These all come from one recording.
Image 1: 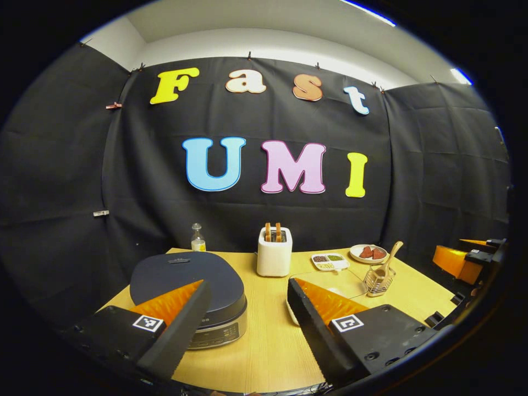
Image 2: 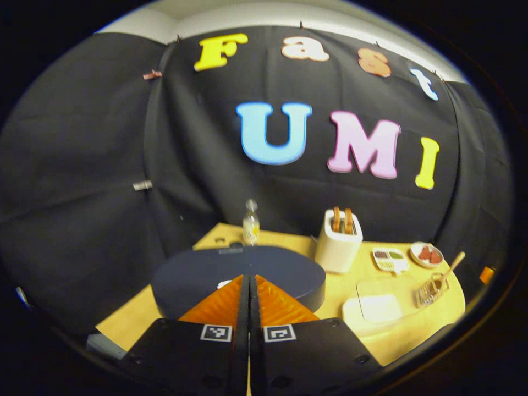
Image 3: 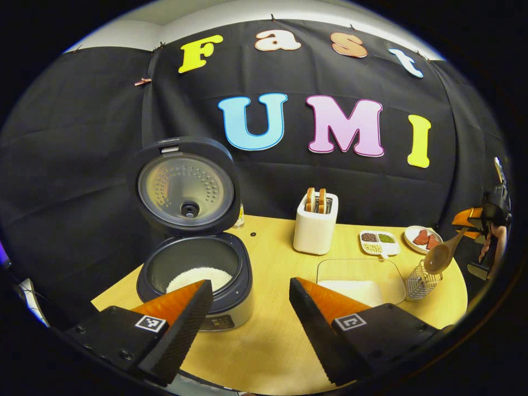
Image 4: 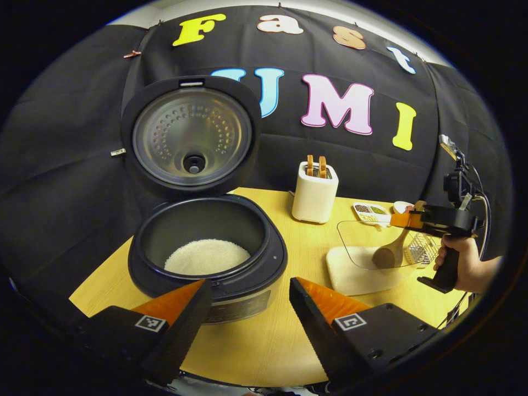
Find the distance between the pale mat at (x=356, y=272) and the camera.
Approximately 329 millimetres.

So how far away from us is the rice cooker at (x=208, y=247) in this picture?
It's 337 millimetres away.

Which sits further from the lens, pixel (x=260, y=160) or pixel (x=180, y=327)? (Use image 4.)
Pixel (x=260, y=160) is further away.

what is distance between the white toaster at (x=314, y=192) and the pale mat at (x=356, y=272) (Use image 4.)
Somewhere around 276 millimetres.

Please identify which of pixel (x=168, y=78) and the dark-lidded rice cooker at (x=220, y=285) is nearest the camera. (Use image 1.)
That would be the dark-lidded rice cooker at (x=220, y=285).

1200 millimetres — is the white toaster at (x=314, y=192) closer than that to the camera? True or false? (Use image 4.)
True

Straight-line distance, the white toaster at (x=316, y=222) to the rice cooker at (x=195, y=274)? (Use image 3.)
About 373 millimetres, straight-line.

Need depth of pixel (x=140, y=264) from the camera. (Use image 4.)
Roughly 169 millimetres from the viewpoint.

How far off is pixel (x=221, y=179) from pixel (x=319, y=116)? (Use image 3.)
Approximately 589 millimetres.

